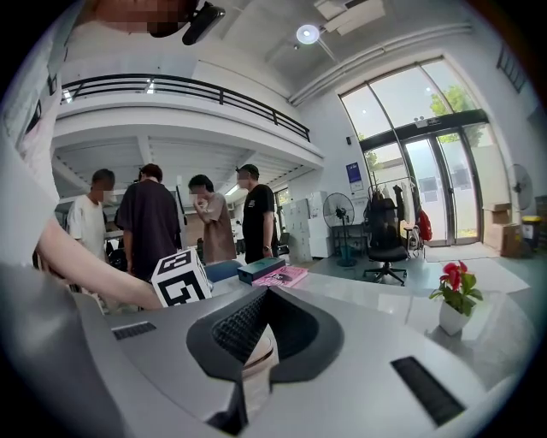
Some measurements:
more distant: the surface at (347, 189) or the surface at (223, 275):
The surface at (347, 189).
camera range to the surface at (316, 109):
3.10m.
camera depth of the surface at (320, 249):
3.09m.
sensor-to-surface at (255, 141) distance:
1.96m.
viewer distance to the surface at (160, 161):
2.02m.
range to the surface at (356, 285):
0.45m.
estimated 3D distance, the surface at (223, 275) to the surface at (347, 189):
3.32m.
